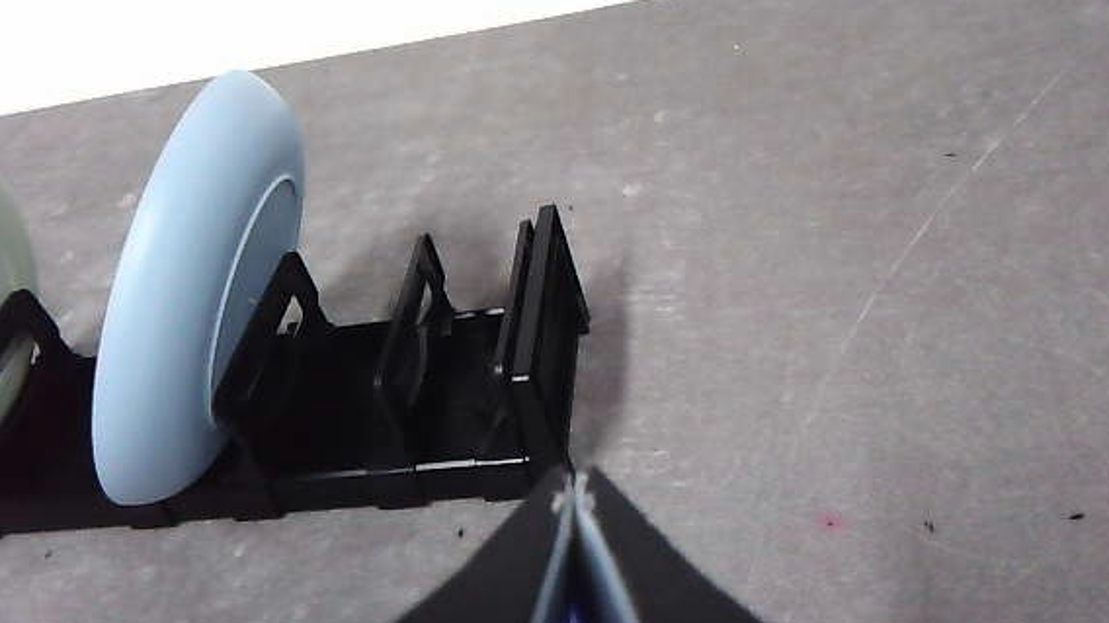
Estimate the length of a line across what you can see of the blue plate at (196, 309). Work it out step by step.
Real span ~ 18.5 cm
Edge pixels: (117, 504), (267, 85)
Span in the image = sqrt((267 - 117)**2 + (504 - 85)**2) = 445 px
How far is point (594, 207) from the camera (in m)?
0.55
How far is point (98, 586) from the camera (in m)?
0.42
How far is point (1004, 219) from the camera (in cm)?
46.0
